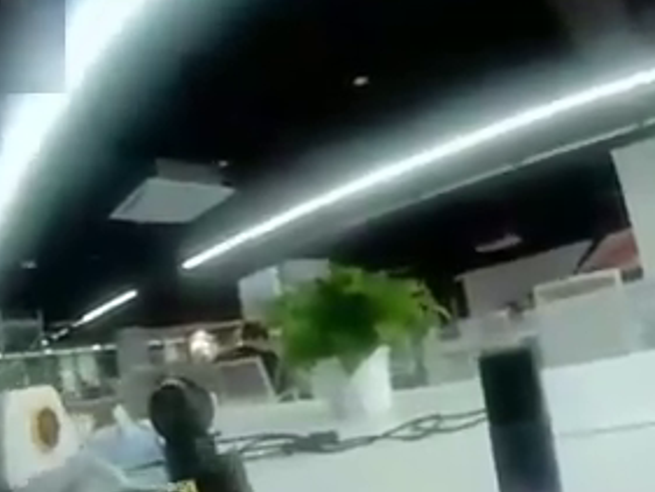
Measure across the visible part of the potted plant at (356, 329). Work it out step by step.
Physical size ≈ 27.1 cm
Endpoints: (310, 376), (406, 281)
Apparent size = √((406 − 310)² + (376 − 281)²) = 135 px
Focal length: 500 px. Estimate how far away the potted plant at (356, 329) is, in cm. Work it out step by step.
Distance = focal length × physical size ÷ apparent size = 500 × 27.1 ÷ 135 = 100.4 cm
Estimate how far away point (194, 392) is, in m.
0.623
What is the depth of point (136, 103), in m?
2.751
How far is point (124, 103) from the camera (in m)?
2.713
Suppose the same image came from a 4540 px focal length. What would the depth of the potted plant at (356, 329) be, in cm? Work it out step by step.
Distance = focal length × physical size ÷ apparent size = 4540 × 27.1 ÷ 135 = 911.4 cm
